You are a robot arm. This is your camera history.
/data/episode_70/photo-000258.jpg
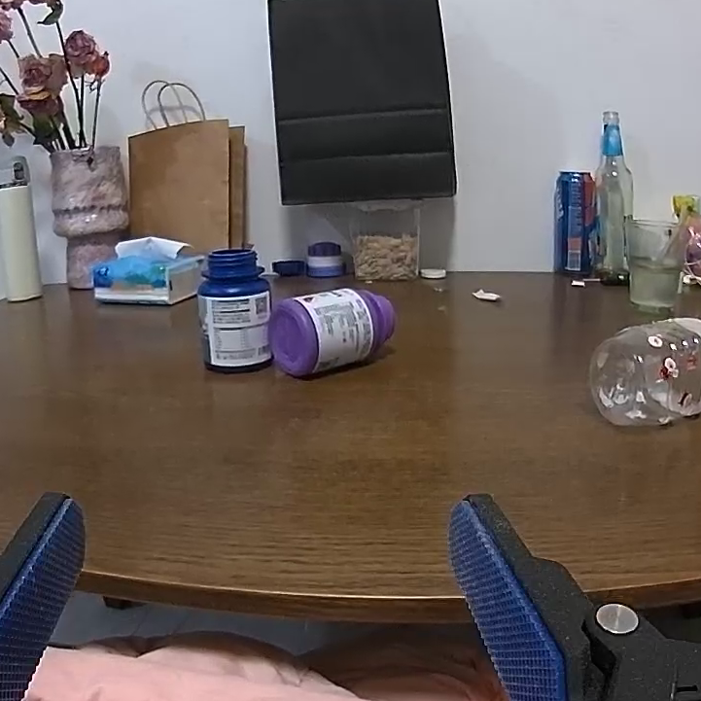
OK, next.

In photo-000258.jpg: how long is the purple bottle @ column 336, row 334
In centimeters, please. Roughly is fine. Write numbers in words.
Eleven centimetres.
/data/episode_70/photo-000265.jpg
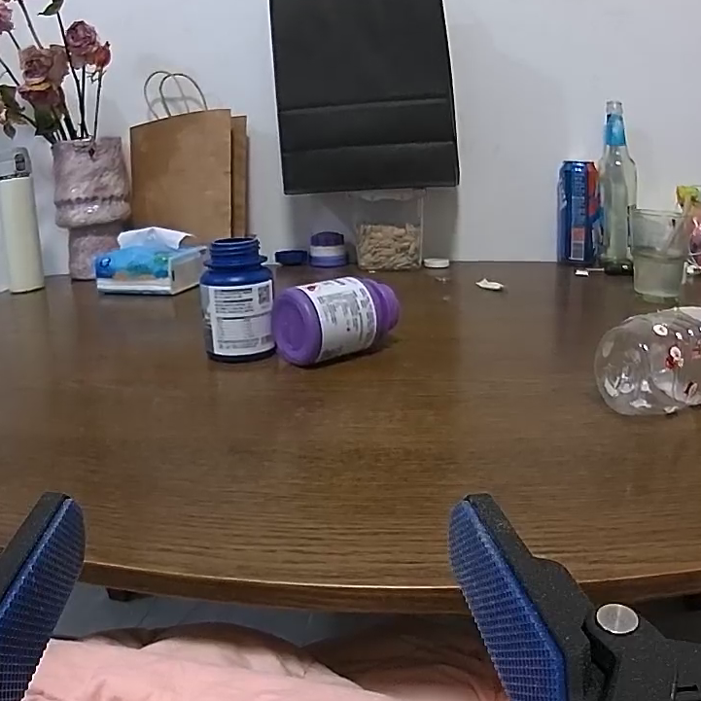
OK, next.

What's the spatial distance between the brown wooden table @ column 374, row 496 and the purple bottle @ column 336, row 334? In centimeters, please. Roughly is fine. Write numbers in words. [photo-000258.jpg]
Nineteen centimetres.
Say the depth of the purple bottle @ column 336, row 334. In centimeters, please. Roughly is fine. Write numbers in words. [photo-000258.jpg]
Forty-seven centimetres.
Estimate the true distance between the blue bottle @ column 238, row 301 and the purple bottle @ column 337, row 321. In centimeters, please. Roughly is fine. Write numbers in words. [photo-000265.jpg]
Eight centimetres.
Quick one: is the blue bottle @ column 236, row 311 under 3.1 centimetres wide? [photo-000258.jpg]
No.
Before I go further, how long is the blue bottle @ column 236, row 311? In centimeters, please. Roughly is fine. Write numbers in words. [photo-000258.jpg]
Ten centimetres.
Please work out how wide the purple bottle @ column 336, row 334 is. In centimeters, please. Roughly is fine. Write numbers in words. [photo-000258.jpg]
Six centimetres.
